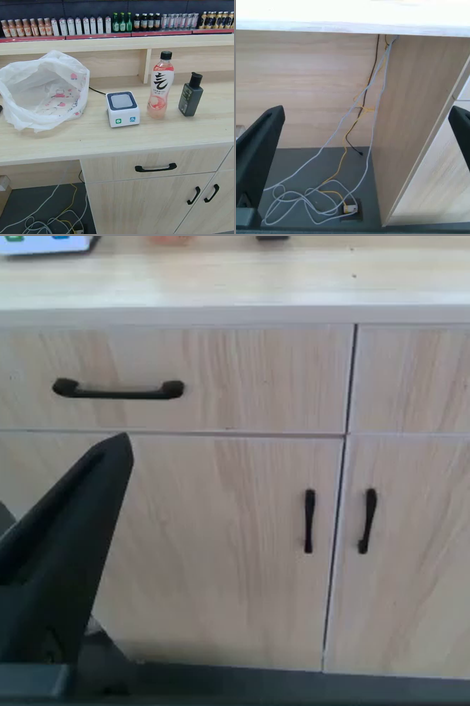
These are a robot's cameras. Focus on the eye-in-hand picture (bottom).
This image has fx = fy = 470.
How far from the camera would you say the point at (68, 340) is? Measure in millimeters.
433mm.
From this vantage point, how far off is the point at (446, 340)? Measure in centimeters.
38cm.
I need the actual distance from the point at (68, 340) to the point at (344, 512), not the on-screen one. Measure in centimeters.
39cm.
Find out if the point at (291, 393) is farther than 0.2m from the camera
Yep.
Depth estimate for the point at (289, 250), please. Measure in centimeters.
44cm.
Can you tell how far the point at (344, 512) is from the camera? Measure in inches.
24in.
